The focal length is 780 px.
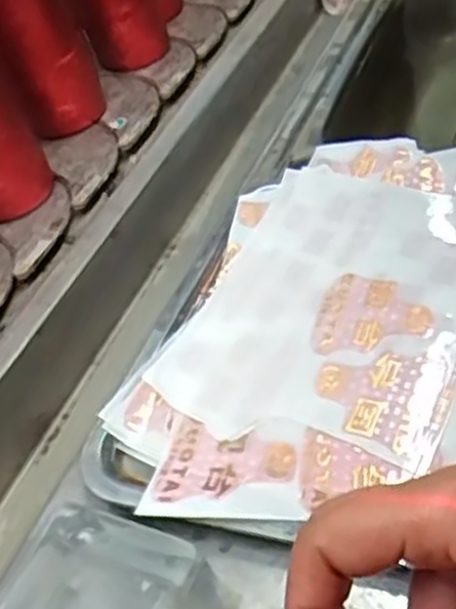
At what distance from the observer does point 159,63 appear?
0.758 meters

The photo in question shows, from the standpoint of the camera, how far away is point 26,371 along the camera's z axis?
519 millimetres

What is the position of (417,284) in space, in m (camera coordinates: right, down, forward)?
(0.125, -0.013, 0.502)

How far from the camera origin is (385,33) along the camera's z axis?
885 millimetres

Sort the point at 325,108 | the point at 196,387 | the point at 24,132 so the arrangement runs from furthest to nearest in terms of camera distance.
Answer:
the point at 325,108, the point at 24,132, the point at 196,387

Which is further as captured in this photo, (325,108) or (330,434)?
(325,108)

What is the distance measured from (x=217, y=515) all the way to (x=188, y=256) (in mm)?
280

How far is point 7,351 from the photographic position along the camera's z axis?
517mm

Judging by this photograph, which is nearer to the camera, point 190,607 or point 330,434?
point 190,607

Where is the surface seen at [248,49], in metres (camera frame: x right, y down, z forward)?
(0.020, -0.243, 0.731)

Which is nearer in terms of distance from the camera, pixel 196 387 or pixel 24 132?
pixel 196 387

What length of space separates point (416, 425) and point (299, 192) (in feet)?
0.740

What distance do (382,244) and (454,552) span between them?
0.342 m

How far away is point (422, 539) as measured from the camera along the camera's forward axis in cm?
22.1

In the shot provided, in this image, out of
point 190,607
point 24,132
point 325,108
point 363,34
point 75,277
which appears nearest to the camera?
point 190,607

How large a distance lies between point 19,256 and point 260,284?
179 mm

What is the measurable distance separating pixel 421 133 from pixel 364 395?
0.399 metres

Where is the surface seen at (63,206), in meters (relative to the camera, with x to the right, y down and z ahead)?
(-0.125, -0.077, 0.625)

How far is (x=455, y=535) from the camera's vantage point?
0.217 metres

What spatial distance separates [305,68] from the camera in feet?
2.667

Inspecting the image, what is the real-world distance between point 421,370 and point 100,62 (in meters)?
0.476

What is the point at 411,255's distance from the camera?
0.522 metres

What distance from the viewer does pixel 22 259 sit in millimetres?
584
